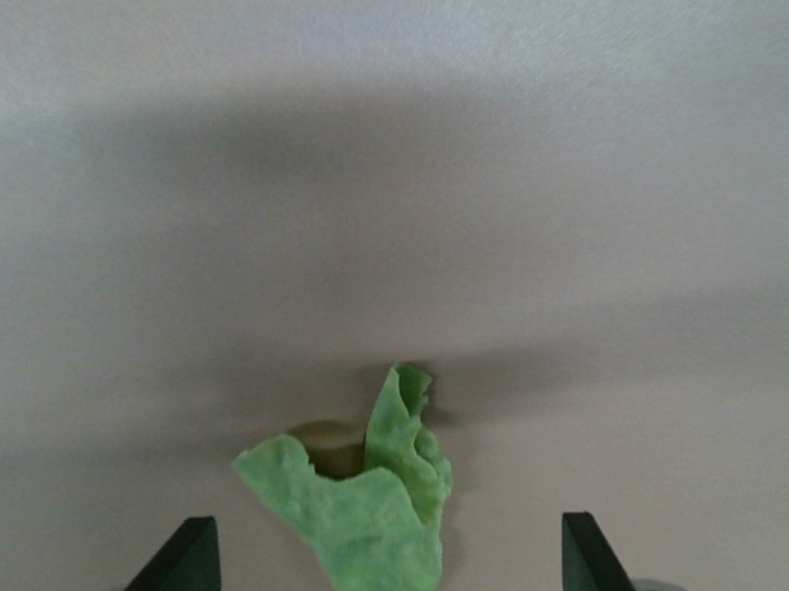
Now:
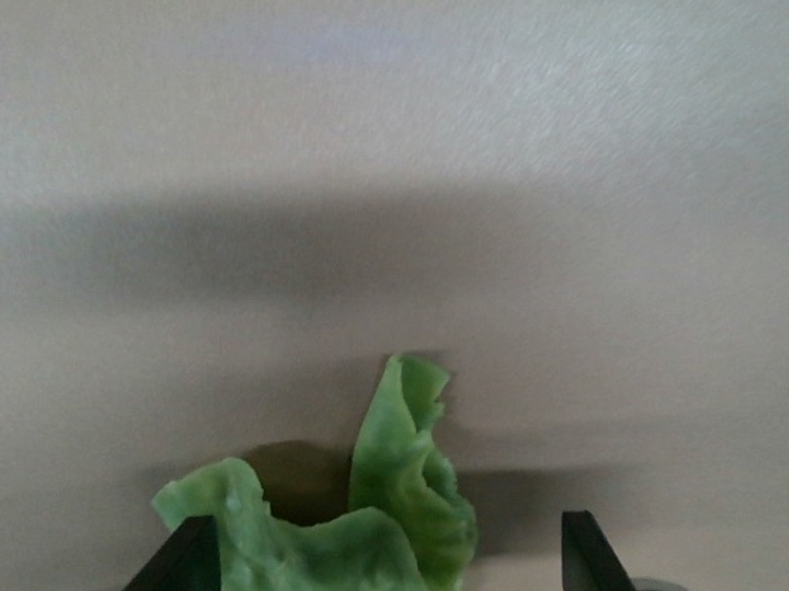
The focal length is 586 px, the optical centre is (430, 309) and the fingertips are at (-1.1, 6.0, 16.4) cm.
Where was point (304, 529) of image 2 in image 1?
[337, 482]
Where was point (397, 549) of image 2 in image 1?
[398, 494]
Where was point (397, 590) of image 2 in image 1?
[398, 519]
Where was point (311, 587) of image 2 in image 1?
[342, 517]
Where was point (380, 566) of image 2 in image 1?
[387, 505]
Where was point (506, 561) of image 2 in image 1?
[474, 497]
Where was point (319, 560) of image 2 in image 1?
[346, 501]
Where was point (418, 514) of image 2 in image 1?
[411, 470]
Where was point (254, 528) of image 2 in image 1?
[302, 480]
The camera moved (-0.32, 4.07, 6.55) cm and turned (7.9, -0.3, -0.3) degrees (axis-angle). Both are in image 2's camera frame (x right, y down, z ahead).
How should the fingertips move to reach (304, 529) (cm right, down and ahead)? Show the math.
Match in image 1: (337, 482)
Lens distortion: small
Without the rotation = (337, 482) rotated by (-7.9, 0.3, 0.3) degrees = (334, 573)
Parallax in y = 573 - 529 = 44 px
Pixels from centre = 573 - 309 = 264 px
Depth = (focal length · move down - pixels from centre · move ahead) / parallax = (586 · 4.07 - 264 · 6.55) / 44 = (2385.02 - 1729.2) / 44 = 655.82 / 44 = 14.9 cm
Right of the camera = (x - centre x) · depth / focal length = (304 - 430) · 14.9 / 586 = -3.2 cm
Down from the camera = (y - centre y) · depth / focal length = (529 - 309) · 14.9 / 586 = 5.6 cm
From the fingertips = (right, down, depth) - fingertips = (-3.2, 5.6, 14.9) - (-1.1, 6.0, 16.4) = (-2.1, -0.4, -1.5) cm
Between the fingers? maybe
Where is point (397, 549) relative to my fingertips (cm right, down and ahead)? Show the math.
Match in image 1: (398, 494)
Lens distortion: small
Without the rotation = (398, 494) rotated by (-7.9, 0.3, 0.3) degrees = (398, 587)
Parallax in y = 587 - 549 = 38 px
Pixels from centre = 587 - 309 = 278 px
Depth = (focal length · move down - pixels from centre · move ahead) / parallax = (586 · 4.07 - 278 · 6.55) / 38 = (2385.02 - 1820.9) / 38 = 564.12 / 38 = 14.8 cm
Right of the camera = (x - centre x) · depth / focal length = (397 - 430) · 14.8 / 586 = -0.8 cm
Down from the camera = (y - centre y) · depth / focal length = (549 - 309) · 14.8 / 586 = 6.1 cm
From the fingertips = (right, down, depth) - fingertips = (-0.8, 6.1, 14.8) - (-1.1, 6.0, 16.4) = (0.3, 0.1, -1.6) cm
Between the fingers? yes
